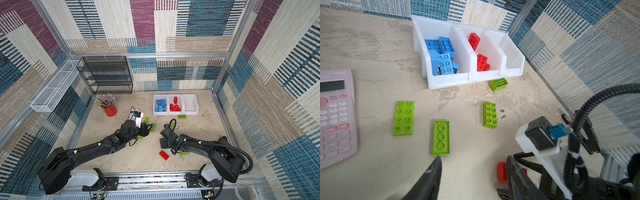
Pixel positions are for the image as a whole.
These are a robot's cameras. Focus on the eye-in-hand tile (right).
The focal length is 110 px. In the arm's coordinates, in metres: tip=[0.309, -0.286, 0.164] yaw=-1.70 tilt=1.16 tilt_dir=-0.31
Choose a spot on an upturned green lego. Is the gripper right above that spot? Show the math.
Upturned green lego: at (441, 137)
Going straight down, the gripper lands at: (440, 176)
Offset right in the picture ≈ -0.011 m
Offset up in the picture ≈ 0.061 m
Picture right, in the arm's axes = (cos(yaw), sin(yaw)) = (cos(-1.70), sin(-1.70)) = (-0.129, -0.992)
Picture up, in the arm's axes = (-sin(yaw), cos(yaw)) = (0.992, -0.129)
Move = offset right * picture right + offset up * picture up = -0.011 * (-0.129, -0.992) + 0.061 * (0.992, -0.129) = (0.062, 0.003) m
Goal = tip + move = (0.309, -0.286) + (0.062, 0.003) = (0.371, -0.283) m
Distance to move = sqrt(0.062^2 + 0.003^2) = 0.062 m
Lined up (within 0.02 m)? 0.062 >= 0.02, so no
